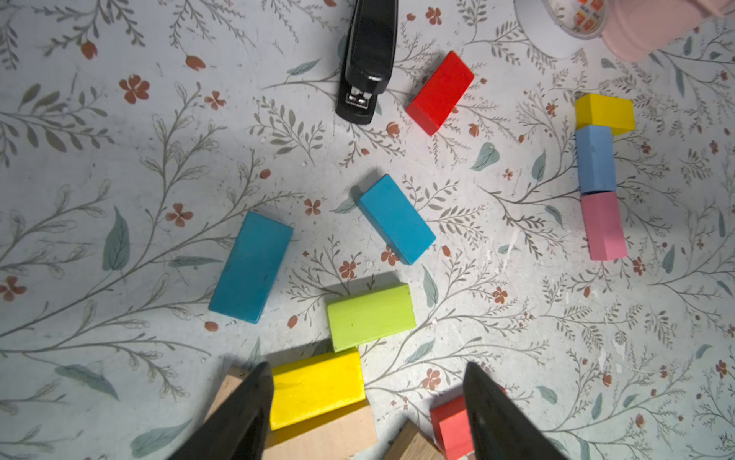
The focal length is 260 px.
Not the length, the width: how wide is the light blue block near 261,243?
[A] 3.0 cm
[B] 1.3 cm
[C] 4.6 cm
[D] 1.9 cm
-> A
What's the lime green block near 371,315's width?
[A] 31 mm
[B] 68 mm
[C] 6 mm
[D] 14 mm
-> A
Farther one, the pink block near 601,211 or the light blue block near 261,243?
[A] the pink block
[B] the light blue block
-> A
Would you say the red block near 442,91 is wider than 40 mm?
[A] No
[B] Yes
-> A
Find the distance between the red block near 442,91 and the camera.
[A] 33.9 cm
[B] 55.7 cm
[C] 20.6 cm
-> C
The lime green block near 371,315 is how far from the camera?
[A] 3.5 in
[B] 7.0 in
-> B
